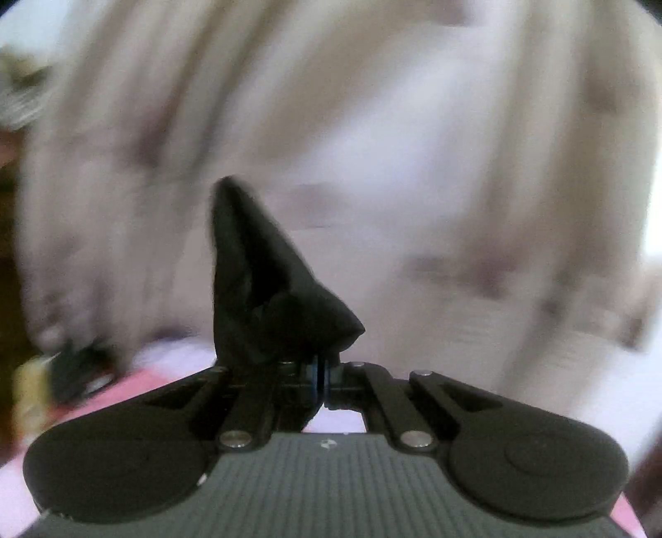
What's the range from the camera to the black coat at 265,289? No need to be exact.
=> 148 mm
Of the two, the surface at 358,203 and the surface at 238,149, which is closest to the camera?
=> The surface at 238,149
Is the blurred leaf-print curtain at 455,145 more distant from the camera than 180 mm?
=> Yep
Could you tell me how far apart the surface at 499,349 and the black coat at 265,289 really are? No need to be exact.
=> 486 mm
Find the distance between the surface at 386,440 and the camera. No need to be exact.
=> 62 mm
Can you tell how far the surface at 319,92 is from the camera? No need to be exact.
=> 404 mm
